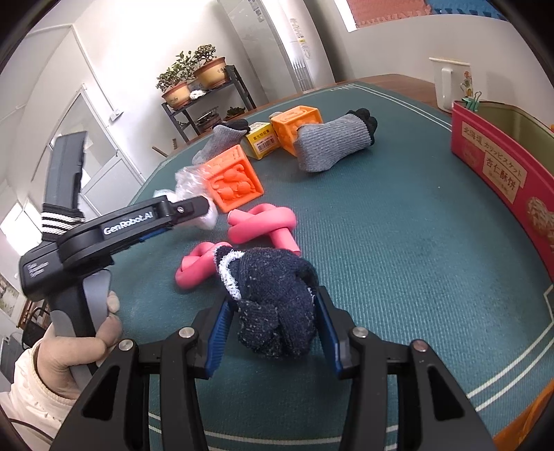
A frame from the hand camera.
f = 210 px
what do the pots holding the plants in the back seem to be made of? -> terracotta or clay
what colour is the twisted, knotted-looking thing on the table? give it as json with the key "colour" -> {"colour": "pink"}
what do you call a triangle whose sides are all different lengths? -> a scalene triangle
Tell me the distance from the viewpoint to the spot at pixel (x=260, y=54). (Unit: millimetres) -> 1028
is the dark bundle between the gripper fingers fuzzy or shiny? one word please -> fuzzy
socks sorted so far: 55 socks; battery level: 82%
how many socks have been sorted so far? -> 55 socks have been sorted so far.
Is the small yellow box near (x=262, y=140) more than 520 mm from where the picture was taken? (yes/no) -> No
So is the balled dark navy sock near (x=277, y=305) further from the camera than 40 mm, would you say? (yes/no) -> Yes
